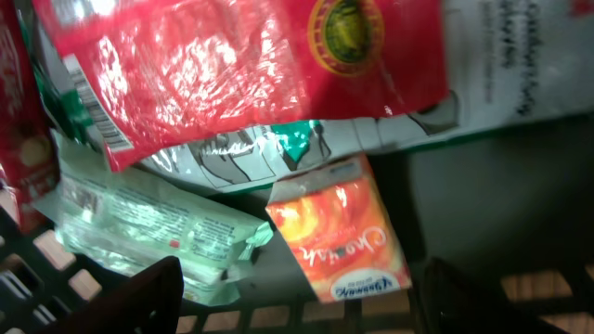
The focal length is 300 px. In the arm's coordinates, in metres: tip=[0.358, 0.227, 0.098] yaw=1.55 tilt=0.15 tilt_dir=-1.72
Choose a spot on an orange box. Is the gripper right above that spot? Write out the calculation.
Orange box: at (327, 210)
Where the gripper would land: (311, 201)
Error right in the image ≈ 0.007 m
Error up in the image ≈ -0.003 m
Image right, in the arm's axes = (cos(yaw), sin(yaw)) = (cos(1.55), sin(1.55)) = (0.021, 1.000)
Image up, in the arm's axes = (-sin(yaw), cos(yaw)) = (-1.000, 0.021)
Move = error right × image right + error up × image up = 0.007 × (0.021, 1.000) + (-0.003) × (-1.000, 0.021) = (0.003, 0.007) m
Goal = tip + move = (0.358, 0.227) + (0.003, 0.007) = (0.361, 0.234) m
Distance to move = √(0.003² + 0.007²) = 0.008 m
Lined up (within 0.02 m)? 0.008 < 0.02, so yes
